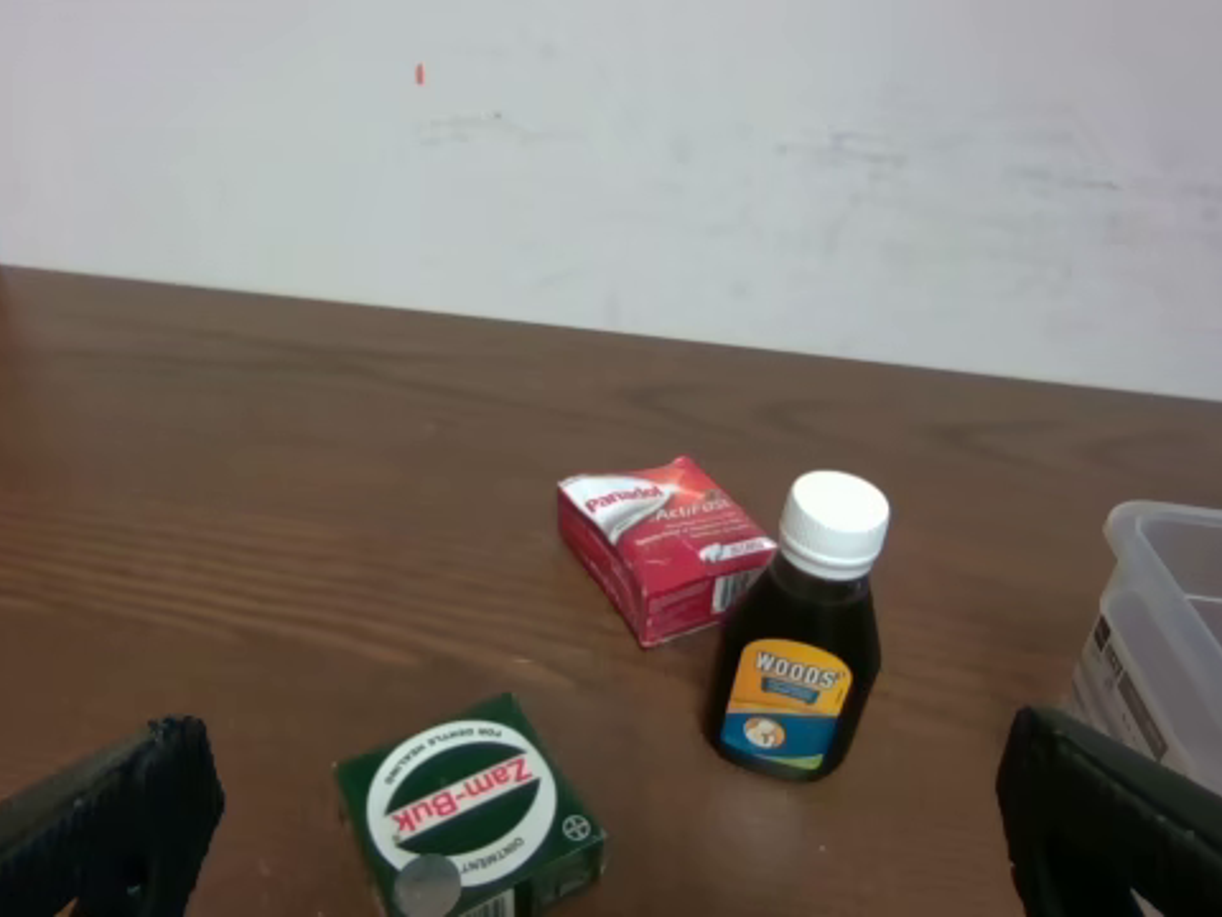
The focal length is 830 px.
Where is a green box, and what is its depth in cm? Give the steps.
Location: (477, 831)
Edge pixels: (371, 867), (567, 782)
Apparent span = √((567 - 371)² + (867 - 782)²) = 214 px
Real span ≈ 6.1 cm
Distance from the camera = focal length × real span / apparent span = 830 × 6.1 / 214 = 23.7 cm
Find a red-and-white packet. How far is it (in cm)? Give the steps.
Location: (660, 533)
Edge pixels: (598, 582), (721, 491)
Apparent span = √((721 - 598)² + (582 - 491)²) = 153 px
Real span ≈ 7.1 cm
Distance from the camera = focal length × real span / apparent span = 830 × 7.1 / 153 = 38.5 cm
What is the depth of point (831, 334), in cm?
59.5
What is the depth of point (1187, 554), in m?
0.277
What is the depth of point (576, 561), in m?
0.386
